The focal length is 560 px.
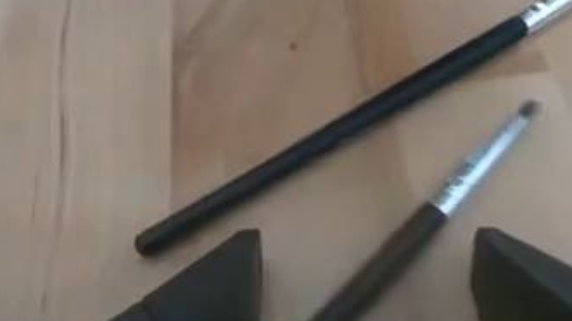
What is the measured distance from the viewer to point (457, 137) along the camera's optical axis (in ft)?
0.405

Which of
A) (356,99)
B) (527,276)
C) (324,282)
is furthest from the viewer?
(356,99)

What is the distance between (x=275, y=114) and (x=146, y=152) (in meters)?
0.031

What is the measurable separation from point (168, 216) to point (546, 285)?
7.5 cm

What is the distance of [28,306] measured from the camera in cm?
11.3

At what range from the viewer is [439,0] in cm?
14.5

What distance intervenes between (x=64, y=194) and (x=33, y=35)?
0.051 metres

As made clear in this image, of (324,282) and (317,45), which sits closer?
(324,282)

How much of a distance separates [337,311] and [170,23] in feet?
0.288

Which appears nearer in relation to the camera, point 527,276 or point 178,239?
point 527,276

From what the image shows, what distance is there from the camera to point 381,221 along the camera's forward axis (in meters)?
0.115

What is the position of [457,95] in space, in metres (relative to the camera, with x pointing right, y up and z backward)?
(0.040, 0.015, -0.129)

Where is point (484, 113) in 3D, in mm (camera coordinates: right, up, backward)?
(46, 11, -126)

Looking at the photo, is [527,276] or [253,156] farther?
[253,156]

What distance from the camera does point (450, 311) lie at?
4.10 inches

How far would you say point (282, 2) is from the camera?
149 mm

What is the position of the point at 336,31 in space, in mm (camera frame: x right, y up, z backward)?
(13, 33, -142)

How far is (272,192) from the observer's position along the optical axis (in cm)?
12.1

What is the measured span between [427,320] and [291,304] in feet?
0.085

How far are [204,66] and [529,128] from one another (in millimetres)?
79

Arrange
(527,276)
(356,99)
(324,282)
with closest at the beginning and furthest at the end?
(527,276) < (324,282) < (356,99)

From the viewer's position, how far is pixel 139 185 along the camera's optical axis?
124 millimetres

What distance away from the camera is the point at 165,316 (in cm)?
6.9
